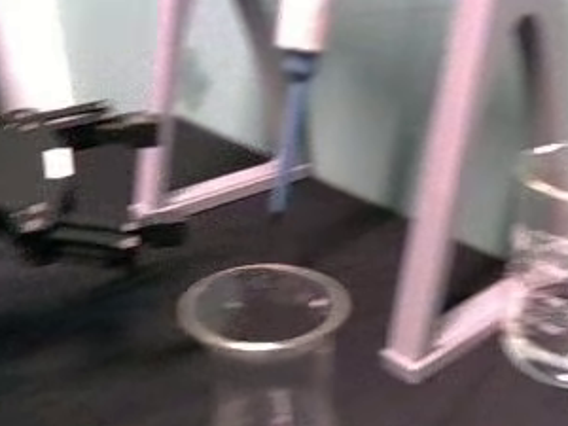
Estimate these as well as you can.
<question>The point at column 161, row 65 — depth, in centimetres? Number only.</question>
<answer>58.4</answer>
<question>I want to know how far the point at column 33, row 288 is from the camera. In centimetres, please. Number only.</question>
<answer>52.3</answer>
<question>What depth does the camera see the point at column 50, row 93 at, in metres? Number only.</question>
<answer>1.108</answer>
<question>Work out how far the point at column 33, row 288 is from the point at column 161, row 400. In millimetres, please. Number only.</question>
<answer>161</answer>
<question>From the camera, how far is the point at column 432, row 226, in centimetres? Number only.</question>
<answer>38.6</answer>
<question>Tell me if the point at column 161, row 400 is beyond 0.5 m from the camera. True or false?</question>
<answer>false</answer>
